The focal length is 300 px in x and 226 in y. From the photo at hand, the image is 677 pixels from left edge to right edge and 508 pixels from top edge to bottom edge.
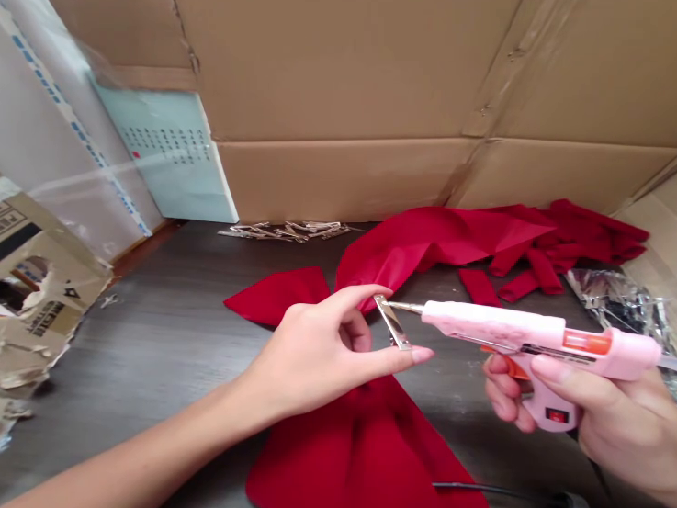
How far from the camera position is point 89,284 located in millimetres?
318

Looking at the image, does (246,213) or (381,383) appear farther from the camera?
(246,213)

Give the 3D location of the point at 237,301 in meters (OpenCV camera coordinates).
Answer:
(-0.117, 0.072, 0.326)

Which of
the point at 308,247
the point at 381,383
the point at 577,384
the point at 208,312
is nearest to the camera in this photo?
the point at 577,384

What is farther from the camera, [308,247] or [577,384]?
[308,247]

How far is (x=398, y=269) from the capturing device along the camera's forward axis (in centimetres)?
37.1

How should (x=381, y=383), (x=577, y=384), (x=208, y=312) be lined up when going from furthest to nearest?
(x=208, y=312)
(x=381, y=383)
(x=577, y=384)

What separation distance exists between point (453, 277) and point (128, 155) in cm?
51.8

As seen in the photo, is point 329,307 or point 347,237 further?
point 347,237

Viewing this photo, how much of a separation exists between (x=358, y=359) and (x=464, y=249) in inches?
12.68

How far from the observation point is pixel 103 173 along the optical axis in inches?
15.39

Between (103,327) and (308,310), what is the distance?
26.2cm

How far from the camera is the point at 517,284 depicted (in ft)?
1.280

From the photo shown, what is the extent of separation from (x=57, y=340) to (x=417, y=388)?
35.1 cm

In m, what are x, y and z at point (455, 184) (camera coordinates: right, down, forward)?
(0.181, -0.140, 0.502)

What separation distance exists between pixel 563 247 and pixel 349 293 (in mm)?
399

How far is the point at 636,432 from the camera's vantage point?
13.4 cm

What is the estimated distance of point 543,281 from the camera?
1.296 ft

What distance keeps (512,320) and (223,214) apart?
1.509ft

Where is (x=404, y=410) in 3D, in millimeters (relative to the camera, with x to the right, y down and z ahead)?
(50, 157, 213)

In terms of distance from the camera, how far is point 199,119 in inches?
15.09

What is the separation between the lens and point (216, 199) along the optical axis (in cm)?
47.2

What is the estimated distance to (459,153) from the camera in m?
0.451
